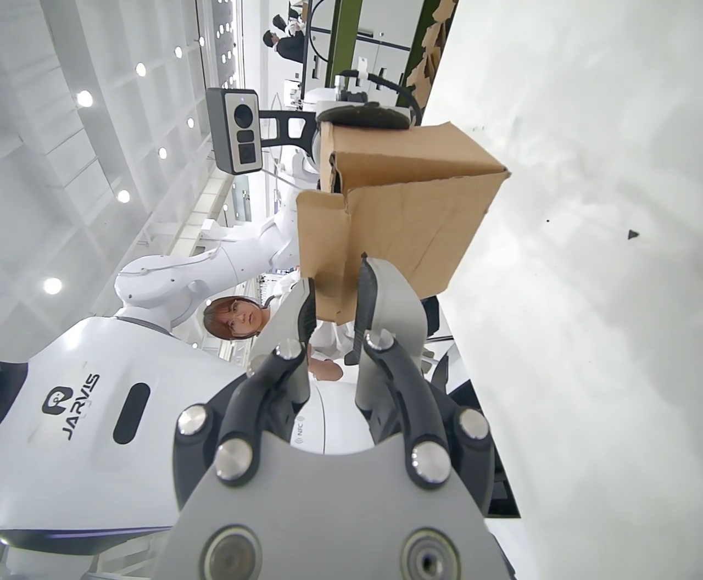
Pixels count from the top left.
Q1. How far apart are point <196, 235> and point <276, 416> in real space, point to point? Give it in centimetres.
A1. Roughly 612.4 cm in a straight line.

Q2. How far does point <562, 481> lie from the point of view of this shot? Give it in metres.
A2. Maybe 0.224 m.

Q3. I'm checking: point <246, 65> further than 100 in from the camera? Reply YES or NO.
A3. YES

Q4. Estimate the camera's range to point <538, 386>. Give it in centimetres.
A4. Looks like 26.1 cm.

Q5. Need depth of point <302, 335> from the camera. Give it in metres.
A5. It's about 0.097 m away.

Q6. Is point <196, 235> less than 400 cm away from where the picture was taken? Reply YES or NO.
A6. NO

